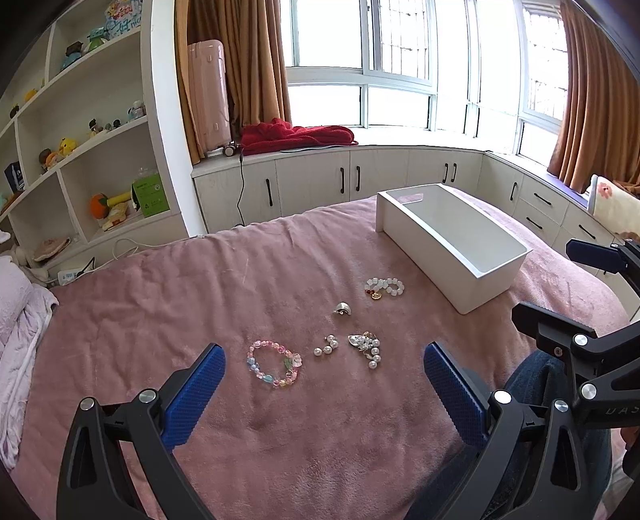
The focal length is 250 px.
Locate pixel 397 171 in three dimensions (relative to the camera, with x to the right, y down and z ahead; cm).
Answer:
(40.9, -47.5, 121.6)

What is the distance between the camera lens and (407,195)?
530mm

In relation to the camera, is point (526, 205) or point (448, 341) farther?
point (526, 205)

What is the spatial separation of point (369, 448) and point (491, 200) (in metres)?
1.740

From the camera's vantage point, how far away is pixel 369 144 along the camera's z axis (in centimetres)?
108.5

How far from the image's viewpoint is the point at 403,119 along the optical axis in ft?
5.579

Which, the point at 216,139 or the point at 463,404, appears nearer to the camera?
the point at 463,404

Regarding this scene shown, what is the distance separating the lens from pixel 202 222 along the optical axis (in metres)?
0.989

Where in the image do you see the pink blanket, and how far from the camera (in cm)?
(158, 304), 42.0 cm

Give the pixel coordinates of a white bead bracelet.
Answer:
(384,286)

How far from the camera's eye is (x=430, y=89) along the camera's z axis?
60.55 inches

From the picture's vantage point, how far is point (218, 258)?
524mm

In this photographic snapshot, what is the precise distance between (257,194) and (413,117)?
153.3 centimetres

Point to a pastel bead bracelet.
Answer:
[274,362]

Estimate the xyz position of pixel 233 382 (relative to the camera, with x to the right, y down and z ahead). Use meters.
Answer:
(-0.122, 0.169, 0.299)

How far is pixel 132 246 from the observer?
24.46 inches

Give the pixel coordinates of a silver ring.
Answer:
(343, 308)

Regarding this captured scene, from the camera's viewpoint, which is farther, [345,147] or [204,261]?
[345,147]

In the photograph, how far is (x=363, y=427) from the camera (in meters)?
0.243

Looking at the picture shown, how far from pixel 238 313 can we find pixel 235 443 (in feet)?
0.713

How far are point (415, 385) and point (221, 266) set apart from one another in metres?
0.430

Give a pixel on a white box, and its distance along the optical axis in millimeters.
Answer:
(448, 244), 353 millimeters
